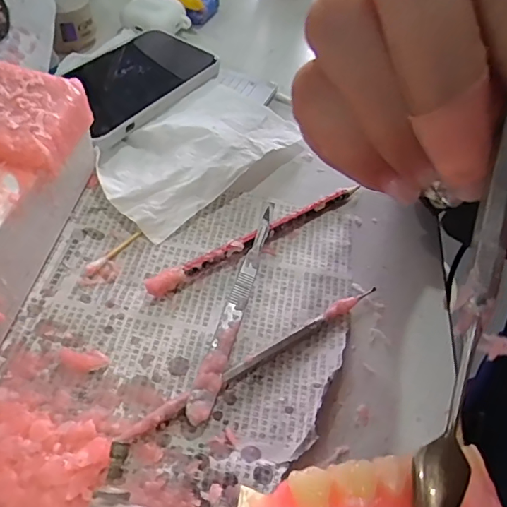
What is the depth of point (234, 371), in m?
0.236
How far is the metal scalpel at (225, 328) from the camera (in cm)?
25.7
